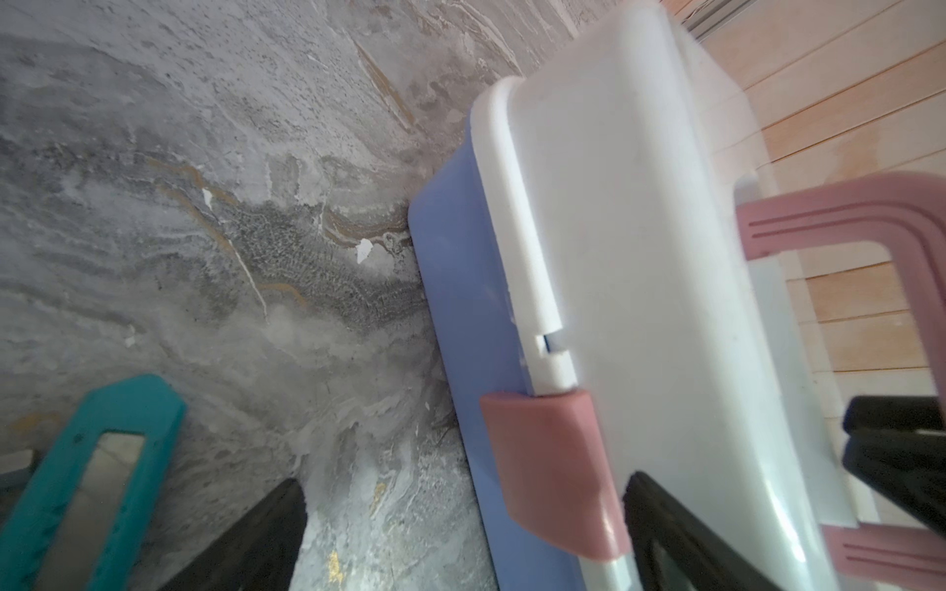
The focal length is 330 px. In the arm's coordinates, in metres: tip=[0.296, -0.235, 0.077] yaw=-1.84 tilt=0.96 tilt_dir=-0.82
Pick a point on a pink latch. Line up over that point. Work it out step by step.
Pink latch: at (548, 460)
Where the gripper would land: (369, 468)
Offset right in the picture: about 0.038 m
Offset up in the picture: about 0.005 m
Picture right, in the arm's axes = (cos(yaw), sin(yaw)) = (cos(-1.84), sin(-1.84)) = (-0.266, -0.964)
Picture up, in the arm's axes = (-sin(yaw), cos(yaw)) = (0.964, -0.266)
Move = offset right * picture right + offset up * picture up = 0.038 * (-0.266, -0.964) + 0.005 * (0.964, -0.266) = (-0.005, -0.038) m
Goal = tip + move = (0.296, -0.235) + (-0.005, -0.038) = (0.291, -0.273) m
Distance to move = sqrt((-0.005)^2 + (-0.038)^2) = 0.038 m
Lined up before the move (within 0.02 m)? 0.038 >= 0.02, so no
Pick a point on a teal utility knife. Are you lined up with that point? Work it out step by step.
Teal utility knife: at (101, 460)
Where the gripper would land: (369, 468)
Offset right in the picture: about -0.083 m
Offset up in the picture: about 0.009 m
Picture right, in the arm's axes = (cos(yaw), sin(yaw)) = (cos(-1.84), sin(-1.84)) = (-0.266, -0.964)
Picture up, in the arm's axes = (-sin(yaw), cos(yaw)) = (0.964, -0.266)
Move = offset right * picture right + offset up * picture up = -0.083 * (-0.266, -0.964) + 0.009 * (0.964, -0.266) = (0.031, 0.078) m
Goal = tip + move = (0.296, -0.235) + (0.031, 0.078) = (0.327, -0.157) m
Distance to move = sqrt(0.031^2 + 0.078^2) = 0.084 m
Lined up (within 0.02 m)? 0.084 >= 0.02, so no
